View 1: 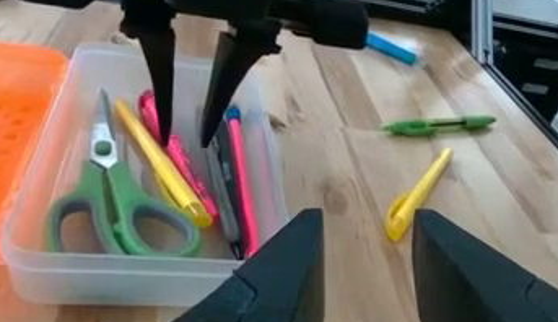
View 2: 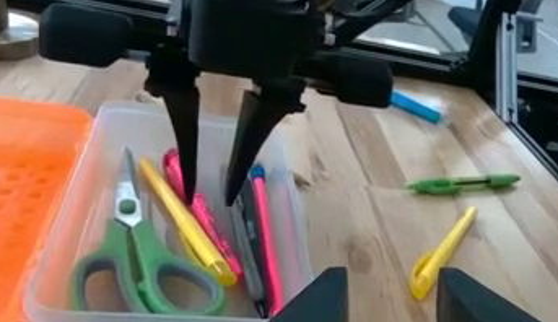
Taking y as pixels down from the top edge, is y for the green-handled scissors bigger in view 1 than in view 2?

No.

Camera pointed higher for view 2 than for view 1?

Yes.

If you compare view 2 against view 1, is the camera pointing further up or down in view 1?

Down.

